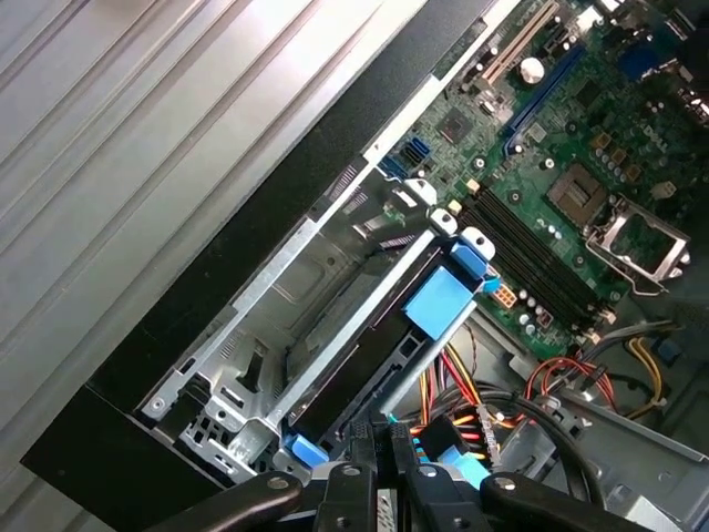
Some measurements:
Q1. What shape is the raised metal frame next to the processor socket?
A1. Rectangular with an open middle

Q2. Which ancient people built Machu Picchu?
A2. The Inca

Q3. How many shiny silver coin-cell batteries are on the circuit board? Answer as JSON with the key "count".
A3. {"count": 1}

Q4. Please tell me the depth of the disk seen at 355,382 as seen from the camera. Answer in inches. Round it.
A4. Somewhere near 7 in.

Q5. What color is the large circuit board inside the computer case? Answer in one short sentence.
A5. The circuit board is green.

